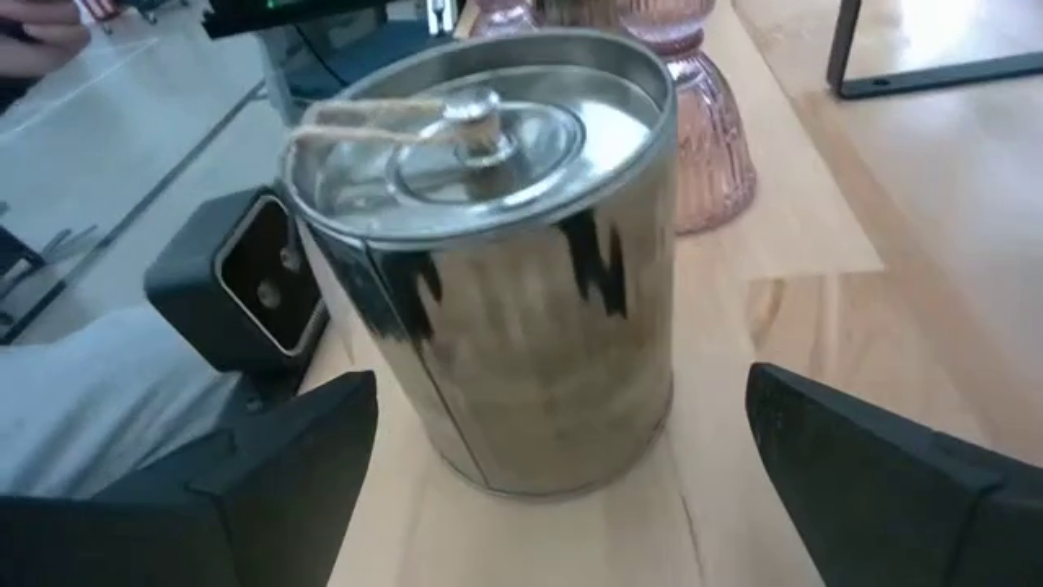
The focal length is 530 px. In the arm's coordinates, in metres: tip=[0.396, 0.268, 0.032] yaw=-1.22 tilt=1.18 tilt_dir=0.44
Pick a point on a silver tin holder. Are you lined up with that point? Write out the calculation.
Silver tin holder: pixel (488, 260)
Where the gripper would land if lowered straight down: (566, 384)
Gap right in the image ≈ -0.006 m
Gap up in the image ≈ -0.004 m
Image right, in the arm's axes = (cos(yaw), sin(yaw)) = (cos(-1.22), sin(-1.22)) = (0.344, -0.939)
Image up, in the arm's axes = (-sin(yaw), cos(yaw)) = (0.939, 0.344)
Move = gap right * image right + gap up * image up = -0.006 * (0.344, -0.939) + (-0.004) * (0.939, 0.344) = (-0.006, 0.004) m
Goal = tip + move = (0.396, 0.268) + (-0.006, 0.004) = (0.390, 0.272) m
Length of the move = sqrt((-0.006)^2 + 0.004^2) = 0.007 m
Lined up (within 0.02 m)? 0.007 < 0.02, so yes
